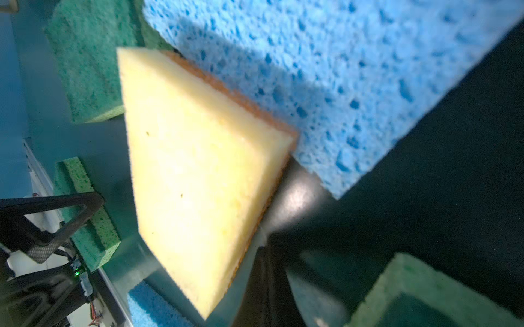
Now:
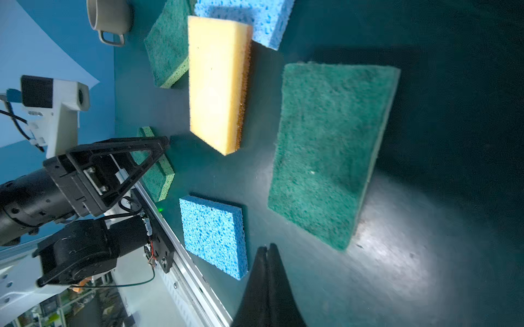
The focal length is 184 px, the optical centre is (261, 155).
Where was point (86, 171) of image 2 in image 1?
out of view
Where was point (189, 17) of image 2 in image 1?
[124, 53]
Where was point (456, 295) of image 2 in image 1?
out of view
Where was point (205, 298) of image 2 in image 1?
out of view
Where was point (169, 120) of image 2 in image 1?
[107, 167]
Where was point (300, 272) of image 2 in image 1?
out of view
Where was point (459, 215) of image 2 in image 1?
out of view
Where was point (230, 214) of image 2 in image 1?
out of view
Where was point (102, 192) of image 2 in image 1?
moved
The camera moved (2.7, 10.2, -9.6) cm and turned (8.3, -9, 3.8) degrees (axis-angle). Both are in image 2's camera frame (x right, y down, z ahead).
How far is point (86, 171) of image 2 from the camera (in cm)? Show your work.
In image 1: out of view, so can't triangulate
Estimated depth ≈ 17.2 cm
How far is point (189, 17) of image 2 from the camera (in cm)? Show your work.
In image 1: (124, 53)
Lens distortion: small, but non-square pixels can throw off triangulation
Estimated depth ≈ 17.5 cm
